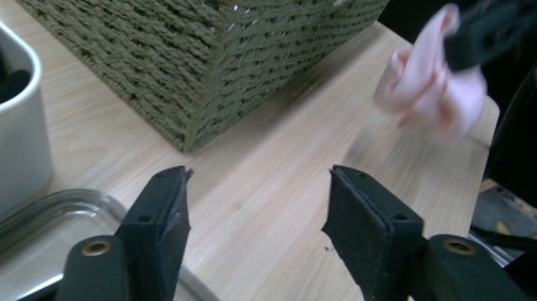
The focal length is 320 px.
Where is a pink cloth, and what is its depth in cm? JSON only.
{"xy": [437, 96], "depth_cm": 17.9}
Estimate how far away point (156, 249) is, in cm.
7.2
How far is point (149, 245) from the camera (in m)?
0.07
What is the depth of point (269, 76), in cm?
24.1
